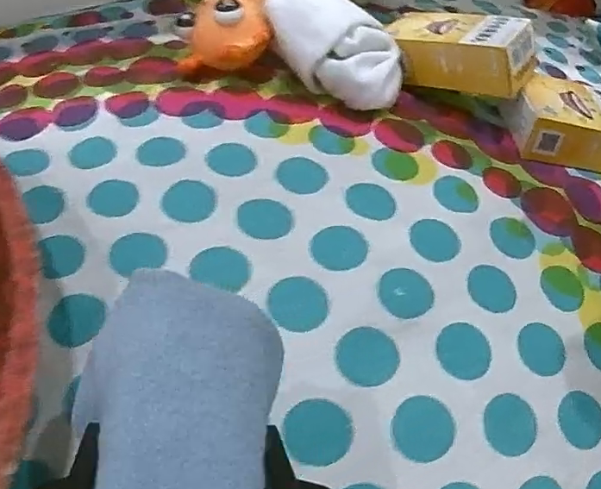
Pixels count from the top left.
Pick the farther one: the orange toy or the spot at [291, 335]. The orange toy.
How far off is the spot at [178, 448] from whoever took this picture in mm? 83 mm.
